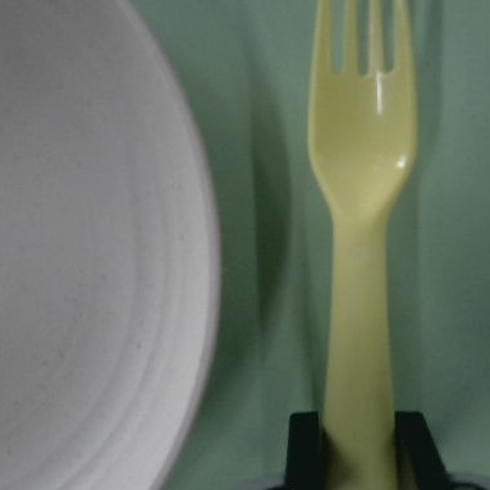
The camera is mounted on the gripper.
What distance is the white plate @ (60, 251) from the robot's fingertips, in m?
About 0.095 m.

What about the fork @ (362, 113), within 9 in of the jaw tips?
Yes

